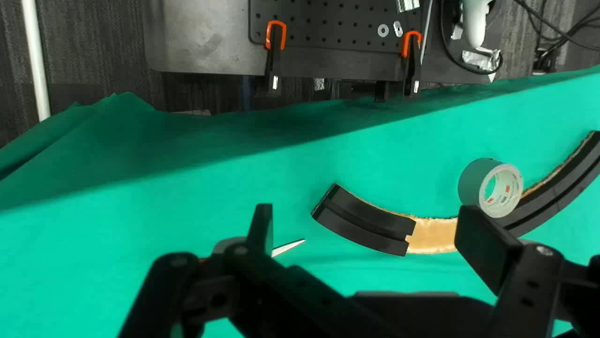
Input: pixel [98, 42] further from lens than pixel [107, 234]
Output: Yes.
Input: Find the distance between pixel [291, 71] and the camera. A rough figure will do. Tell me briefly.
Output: Depth: 0.53 m.
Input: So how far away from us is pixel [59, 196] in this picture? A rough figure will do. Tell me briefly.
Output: 0.44 m, roughly.
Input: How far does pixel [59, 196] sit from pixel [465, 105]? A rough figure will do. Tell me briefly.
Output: Straight line: 0.62 m.
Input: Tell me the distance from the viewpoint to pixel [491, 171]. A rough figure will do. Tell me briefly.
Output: Approximately 0.58 m.
